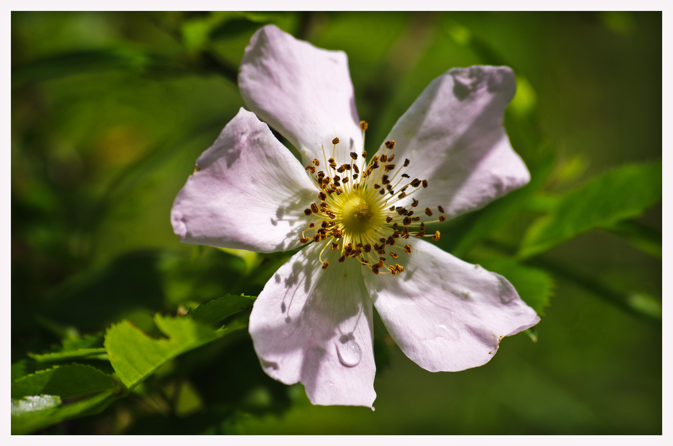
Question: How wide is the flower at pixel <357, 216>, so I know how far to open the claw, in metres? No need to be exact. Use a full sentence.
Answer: The flower at pixel <357, 216> is approximately 0.05 metres in width.

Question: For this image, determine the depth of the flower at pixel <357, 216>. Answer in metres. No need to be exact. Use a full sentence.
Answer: The flower at pixel <357, 216> has a depth from the camera of 0.09 metres.

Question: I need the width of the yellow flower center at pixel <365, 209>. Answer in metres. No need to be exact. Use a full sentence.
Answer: From the image, the width of the yellow flower center at pixel <365, 209> is estimated at 0.02 metres.

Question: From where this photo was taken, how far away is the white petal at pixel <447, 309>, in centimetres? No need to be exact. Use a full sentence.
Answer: Along the camera's viewing axis, the white petal at pixel <447, 309> is 8 centimetres out.

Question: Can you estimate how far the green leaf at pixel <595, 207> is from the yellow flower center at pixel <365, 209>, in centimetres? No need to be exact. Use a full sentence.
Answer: The green leaf at pixel <595, 207> lies at a distance from the yellow flower center at pixel <365, 209> of about 3 centimetres.

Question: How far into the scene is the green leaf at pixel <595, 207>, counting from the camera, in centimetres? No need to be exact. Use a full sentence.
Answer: The range from the camera to the green leaf at pixel <595, 207> is 9 centimetres.

